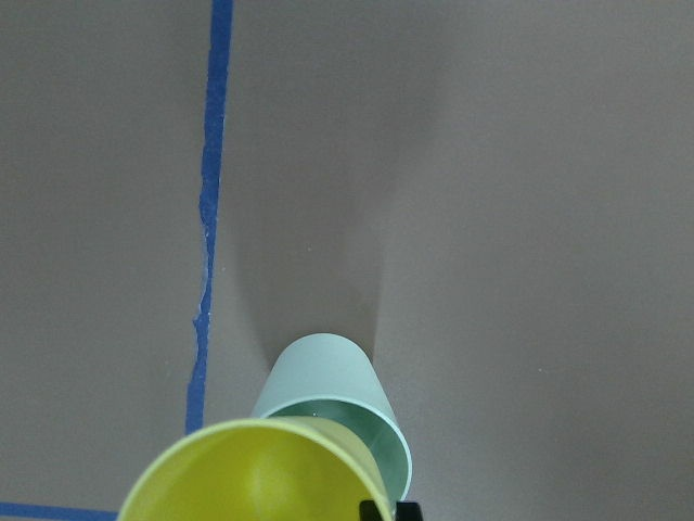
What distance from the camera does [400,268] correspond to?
0.910 feet

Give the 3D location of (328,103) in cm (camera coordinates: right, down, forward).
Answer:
(-1.0, -7.7, 25.0)

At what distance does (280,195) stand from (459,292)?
0.11 m

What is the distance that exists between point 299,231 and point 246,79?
0.08 meters

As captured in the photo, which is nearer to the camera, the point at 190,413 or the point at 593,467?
the point at 190,413

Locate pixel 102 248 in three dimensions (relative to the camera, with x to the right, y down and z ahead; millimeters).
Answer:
(-130, -6, 266)

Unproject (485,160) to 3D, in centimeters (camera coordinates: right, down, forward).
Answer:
(7.2, -5.2, 26.2)

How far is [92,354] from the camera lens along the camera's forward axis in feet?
0.93

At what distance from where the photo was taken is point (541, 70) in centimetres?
25.0

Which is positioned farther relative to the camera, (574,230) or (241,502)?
(574,230)

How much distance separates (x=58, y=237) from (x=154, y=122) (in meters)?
0.08

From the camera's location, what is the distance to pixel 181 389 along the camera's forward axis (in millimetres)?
293

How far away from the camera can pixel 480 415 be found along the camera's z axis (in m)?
0.31

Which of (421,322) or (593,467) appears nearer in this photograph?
(421,322)

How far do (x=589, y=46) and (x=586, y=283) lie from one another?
0.416ft

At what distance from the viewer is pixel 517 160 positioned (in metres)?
0.26

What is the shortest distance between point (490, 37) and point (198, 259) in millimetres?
187

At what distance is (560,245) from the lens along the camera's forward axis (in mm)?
278

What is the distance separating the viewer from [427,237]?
27.3 centimetres

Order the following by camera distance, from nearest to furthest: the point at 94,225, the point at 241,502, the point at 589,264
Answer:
the point at 241,502, the point at 94,225, the point at 589,264

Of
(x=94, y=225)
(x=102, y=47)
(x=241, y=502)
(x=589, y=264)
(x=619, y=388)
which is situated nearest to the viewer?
(x=241, y=502)

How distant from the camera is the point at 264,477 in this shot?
211 millimetres

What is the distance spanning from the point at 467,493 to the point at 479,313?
0.415ft
